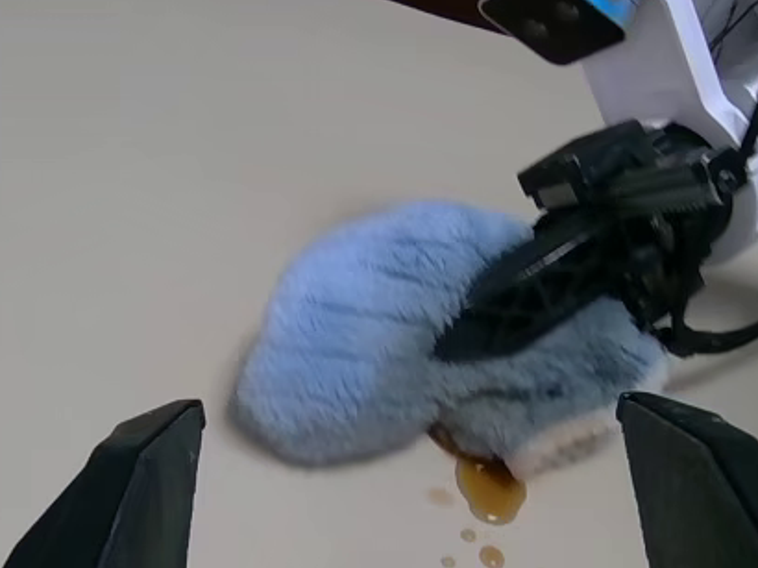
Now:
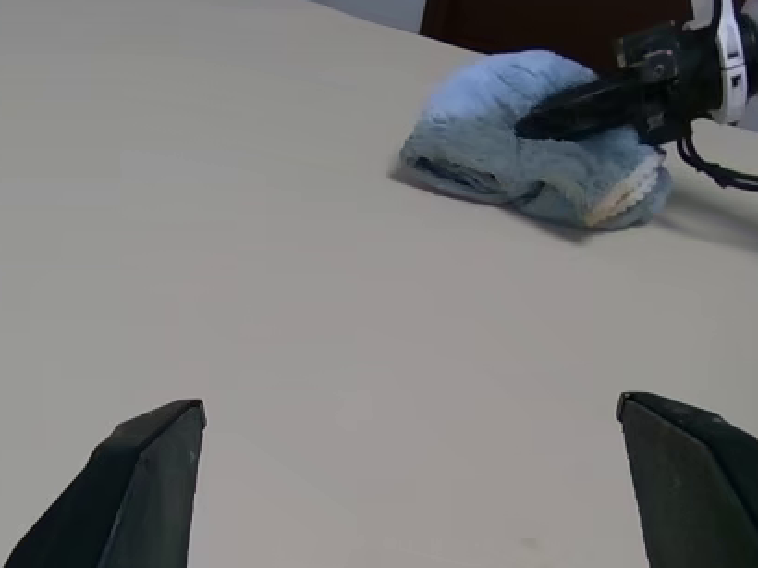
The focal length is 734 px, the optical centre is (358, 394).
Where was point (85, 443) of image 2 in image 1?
out of view
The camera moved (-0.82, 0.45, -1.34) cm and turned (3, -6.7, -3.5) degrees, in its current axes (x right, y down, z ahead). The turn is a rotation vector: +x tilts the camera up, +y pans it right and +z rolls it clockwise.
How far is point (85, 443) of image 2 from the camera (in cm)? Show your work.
Match in image 1: out of view, so can't triangulate
Depth ~ 24.2 cm
